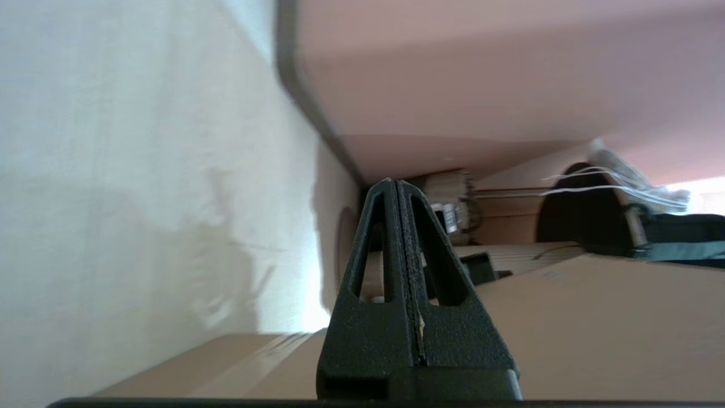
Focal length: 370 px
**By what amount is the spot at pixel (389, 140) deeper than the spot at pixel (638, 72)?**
23.6cm

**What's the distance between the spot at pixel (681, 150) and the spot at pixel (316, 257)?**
115.4cm

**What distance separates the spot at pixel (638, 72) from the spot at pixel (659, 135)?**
42.9cm

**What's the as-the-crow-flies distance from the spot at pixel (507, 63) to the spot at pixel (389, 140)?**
34.7cm

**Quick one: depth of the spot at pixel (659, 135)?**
99.6cm

